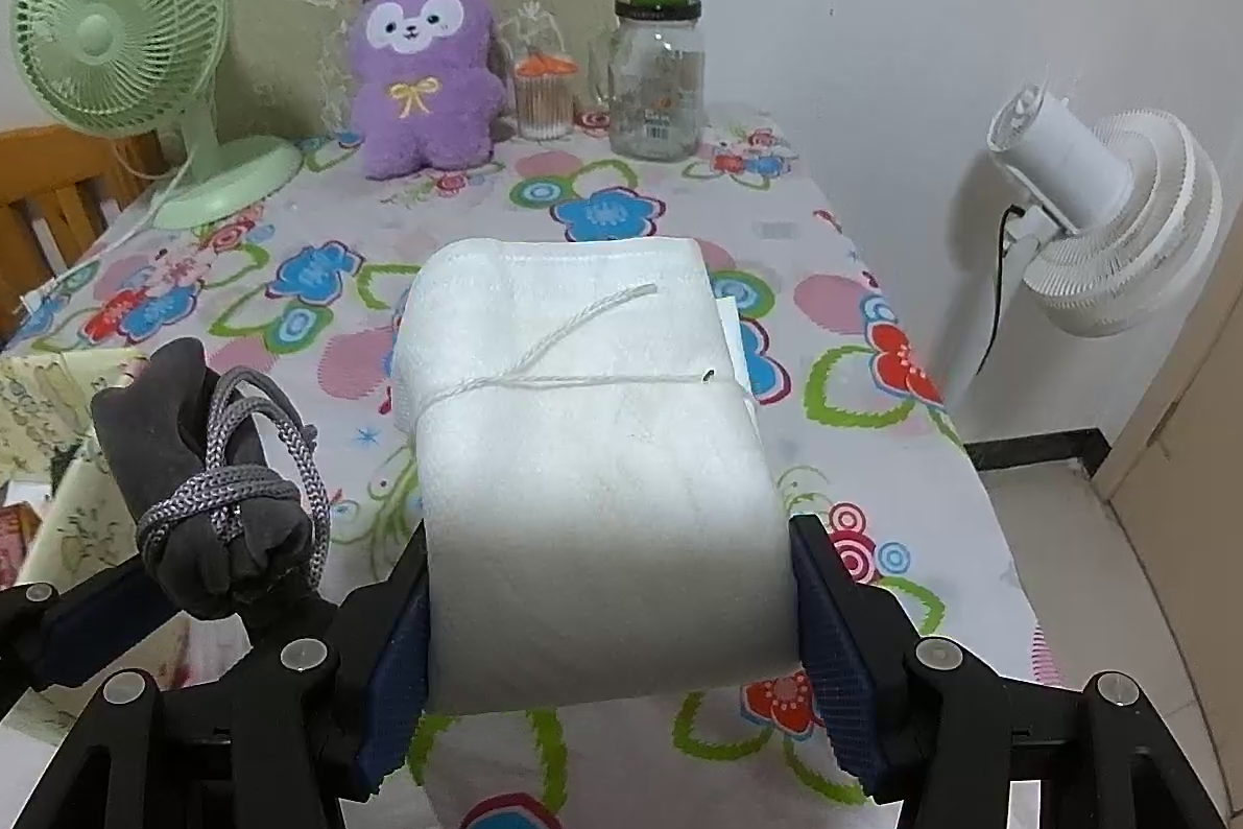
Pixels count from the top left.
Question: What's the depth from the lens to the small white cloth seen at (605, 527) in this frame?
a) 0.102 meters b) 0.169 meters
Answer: a

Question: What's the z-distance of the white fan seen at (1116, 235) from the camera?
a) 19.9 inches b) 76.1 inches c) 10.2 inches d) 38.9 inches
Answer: a

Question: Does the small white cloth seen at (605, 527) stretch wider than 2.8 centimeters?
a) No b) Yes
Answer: b

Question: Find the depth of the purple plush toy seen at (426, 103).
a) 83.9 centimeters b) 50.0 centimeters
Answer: b

